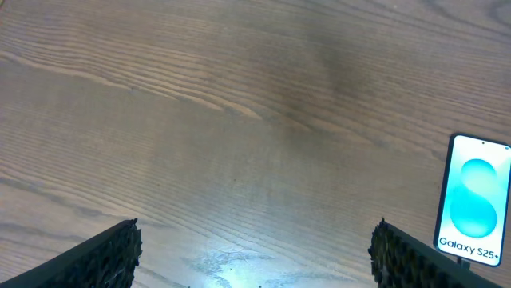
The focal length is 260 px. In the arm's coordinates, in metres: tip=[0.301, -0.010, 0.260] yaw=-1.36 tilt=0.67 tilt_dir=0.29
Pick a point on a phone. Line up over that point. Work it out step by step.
Phone: pixel (473, 207)
Where the gripper would land: (267, 210)
Gap right in the picture ≈ 0.265 m
Gap up in the picture ≈ 0.007 m
Picture right, in the arm's axes = (cos(yaw), sin(yaw)) = (cos(-1.36), sin(-1.36)) = (0.209, -0.978)
Picture up, in the arm's axes = (-sin(yaw), cos(yaw)) = (0.978, 0.209)
Move = gap right · picture right + gap up · picture up = 0.265 · (0.209, -0.978) + 0.007 · (0.978, 0.209) = (0.062, -0.258) m
Target = tip + move = (0.301, -0.010) + (0.062, -0.258) = (0.363, -0.268) m
Length of the move = √(0.062² + (-0.258)²) = 0.265 m
Lined up before the move (within 0.02 m)? 0.265 ≥ 0.02, so no
